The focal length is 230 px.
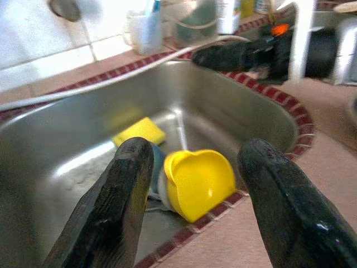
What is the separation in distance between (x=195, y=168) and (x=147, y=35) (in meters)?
0.282

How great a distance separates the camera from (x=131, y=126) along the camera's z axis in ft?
1.599

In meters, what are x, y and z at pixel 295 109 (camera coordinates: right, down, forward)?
(0.161, -0.034, 0.309)

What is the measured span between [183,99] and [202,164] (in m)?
0.210

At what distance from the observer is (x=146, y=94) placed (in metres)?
0.470

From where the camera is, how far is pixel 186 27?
1.411ft

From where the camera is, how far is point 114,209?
0.198ft

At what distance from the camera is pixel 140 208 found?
0.079 metres

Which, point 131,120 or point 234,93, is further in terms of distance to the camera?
point 131,120

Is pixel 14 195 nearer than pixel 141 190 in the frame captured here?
No

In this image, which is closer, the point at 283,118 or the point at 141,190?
the point at 141,190

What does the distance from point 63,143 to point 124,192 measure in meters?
0.403

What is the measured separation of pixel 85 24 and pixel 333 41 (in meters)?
0.408

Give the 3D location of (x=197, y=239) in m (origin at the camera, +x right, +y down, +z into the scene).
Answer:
(0.015, 0.089, 0.186)

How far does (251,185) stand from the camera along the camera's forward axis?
91 mm

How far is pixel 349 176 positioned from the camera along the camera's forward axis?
0.719 feet

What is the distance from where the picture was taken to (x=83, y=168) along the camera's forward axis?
43.7 cm

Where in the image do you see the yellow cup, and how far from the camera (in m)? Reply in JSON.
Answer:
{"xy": [198, 180], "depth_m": 0.338}
